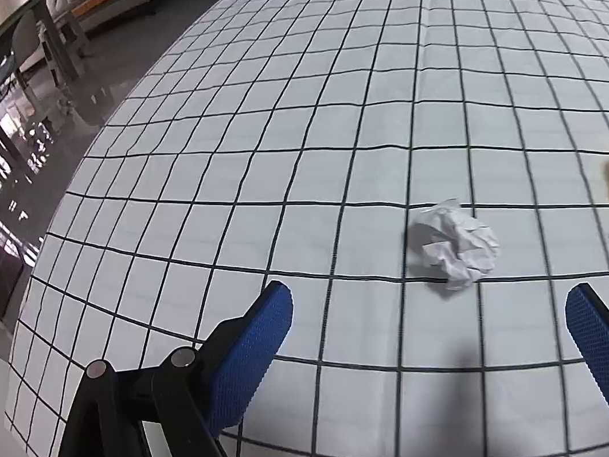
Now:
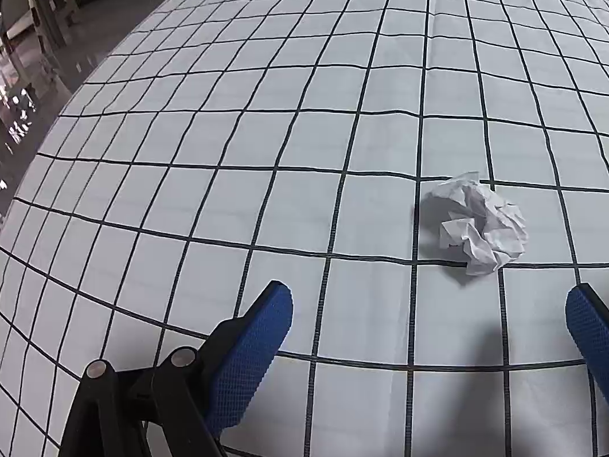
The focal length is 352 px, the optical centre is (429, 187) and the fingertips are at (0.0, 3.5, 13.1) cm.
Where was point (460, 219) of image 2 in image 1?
[439, 242]
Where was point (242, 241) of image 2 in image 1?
[258, 267]
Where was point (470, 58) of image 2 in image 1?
[456, 87]
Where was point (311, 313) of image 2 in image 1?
[316, 326]
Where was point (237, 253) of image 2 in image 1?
[254, 277]
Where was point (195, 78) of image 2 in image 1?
[209, 120]
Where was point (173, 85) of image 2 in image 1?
[189, 127]
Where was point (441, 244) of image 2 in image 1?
[424, 264]
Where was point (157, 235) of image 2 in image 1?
[185, 264]
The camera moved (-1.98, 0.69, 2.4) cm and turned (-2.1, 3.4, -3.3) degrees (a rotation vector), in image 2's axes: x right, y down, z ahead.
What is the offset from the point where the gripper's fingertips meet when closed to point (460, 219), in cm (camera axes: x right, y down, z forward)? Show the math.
Same point in image 1: (439, 242)
Lens distortion: small
Corrected for the turn = (439, 242) rotated by (2.1, -3.4, 3.3) degrees = (415, 229)
Shift in x = 415 − 460 = -45 px
Pixels from centre = 415 − 429 = -14 px
Depth = (focal length × move right − pixels from centre × move ahead) / shift = (352 × (-1.98) − (-14) × 2.4) / (-45) = (-696.96 − (-33.6)) / (-45) = -663.36 / (-45) = 14.7 cm
Right of the camera = (x − centre x) × depth / focal length = (460 − 429) × 14.7 / 352 = 1.3 cm
Down from the camera = (y − centre y) × depth / focal length = (219 − 187) × 14.7 / 352 = 1.3 cm
From the fingertips = (right, down, depth) − fingertips = (1.3, 1.3, 14.7) − (0.0, 3.5, 13.1) = (1.3, -2.2, 1.6) cm
Is that point where the fingertips would close? no
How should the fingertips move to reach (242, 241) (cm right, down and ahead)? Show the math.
Same point in image 1: (258, 267)
Lens distortion: too large to triangulate
Depth ≈ 15.1 cm
Right of the camera ≈ -9.0 cm
Down from the camera ≈ 2.6 cm
From the fingertips = (right, down, depth) − fingertips = (-9.0, 2.6, 15.1) − (0.0, 3.5, 13.1) = (-9.0, -0.9, 2.0) cm
Is that point where the fingertips would close? no
